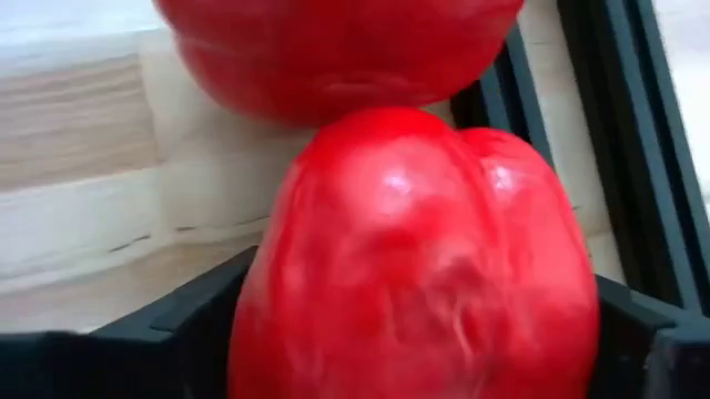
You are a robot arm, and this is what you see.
**Is a red pepper visible? (yes/no)**
Yes.

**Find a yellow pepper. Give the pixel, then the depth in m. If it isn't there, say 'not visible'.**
not visible

